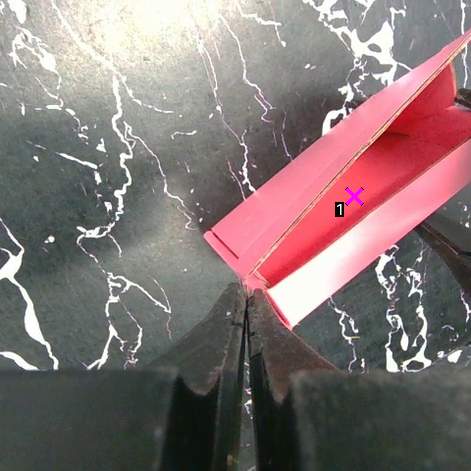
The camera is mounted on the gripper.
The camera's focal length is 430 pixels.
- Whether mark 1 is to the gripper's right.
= Yep
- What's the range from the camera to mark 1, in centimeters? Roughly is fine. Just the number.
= 19
